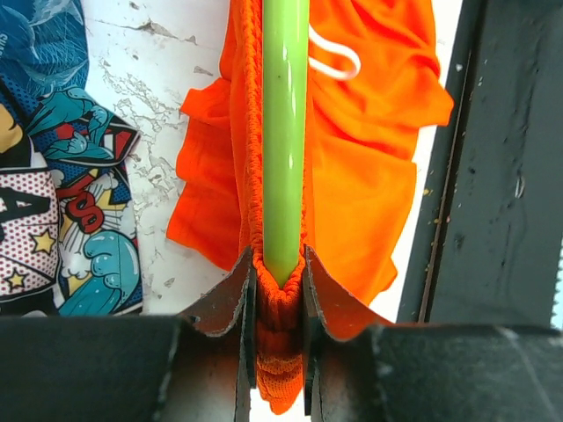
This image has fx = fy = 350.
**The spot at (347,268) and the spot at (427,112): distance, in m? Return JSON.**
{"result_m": 0.161}

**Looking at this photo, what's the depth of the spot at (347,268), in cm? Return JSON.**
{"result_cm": 28.6}

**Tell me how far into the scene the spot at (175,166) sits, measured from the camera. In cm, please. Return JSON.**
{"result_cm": 33.6}

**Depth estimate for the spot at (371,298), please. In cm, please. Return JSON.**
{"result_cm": 29.5}

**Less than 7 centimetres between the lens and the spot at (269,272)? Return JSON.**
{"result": false}

